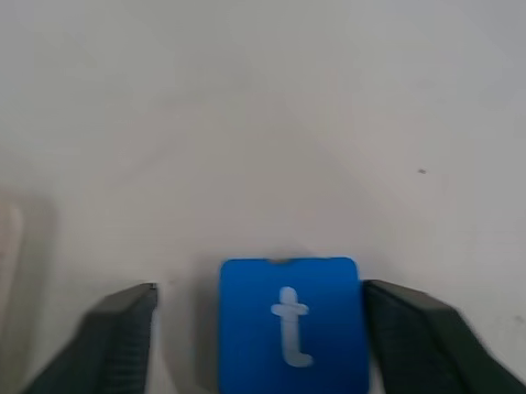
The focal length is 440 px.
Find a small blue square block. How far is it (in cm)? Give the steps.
Position in the image: (293, 339)
Endpoints: (219, 331), (365, 329)
Size in pixels = √((365 − 219)² + (331 − 329)²) = 146 px
Real size ≈ 3.4 cm
Depth = focal length × real size ÷ size in pixels = 440 × 3.4 ÷ 146 = 10.2 cm
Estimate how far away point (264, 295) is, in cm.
10.6
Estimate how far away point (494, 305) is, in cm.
11.8
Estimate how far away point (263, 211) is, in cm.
13.1
